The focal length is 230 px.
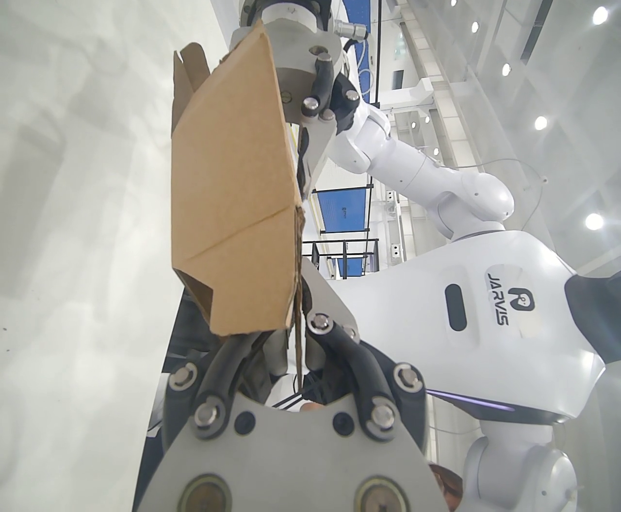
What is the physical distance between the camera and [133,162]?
266 millimetres

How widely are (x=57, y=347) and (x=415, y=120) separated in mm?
6478

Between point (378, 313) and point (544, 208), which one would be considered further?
point (544, 208)

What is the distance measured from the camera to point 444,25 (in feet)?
14.05

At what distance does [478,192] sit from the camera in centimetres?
43.0

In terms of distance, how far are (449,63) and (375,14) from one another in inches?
133.08

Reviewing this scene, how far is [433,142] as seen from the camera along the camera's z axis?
4894 millimetres

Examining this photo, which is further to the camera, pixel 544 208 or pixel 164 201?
pixel 544 208

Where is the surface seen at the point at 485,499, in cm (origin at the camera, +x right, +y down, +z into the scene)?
(25.6, 32.5, 27.3)

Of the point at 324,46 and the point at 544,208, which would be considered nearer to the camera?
the point at 324,46

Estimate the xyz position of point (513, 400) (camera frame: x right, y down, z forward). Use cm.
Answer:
(28.3, 18.3, 27.8)

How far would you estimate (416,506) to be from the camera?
4.4 centimetres

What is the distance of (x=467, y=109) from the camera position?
431.7 centimetres

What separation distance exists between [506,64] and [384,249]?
3690 millimetres

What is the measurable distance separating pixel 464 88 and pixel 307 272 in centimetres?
628.6

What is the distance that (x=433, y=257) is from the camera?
40.2cm

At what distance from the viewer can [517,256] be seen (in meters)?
0.33

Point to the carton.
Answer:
(233, 203)
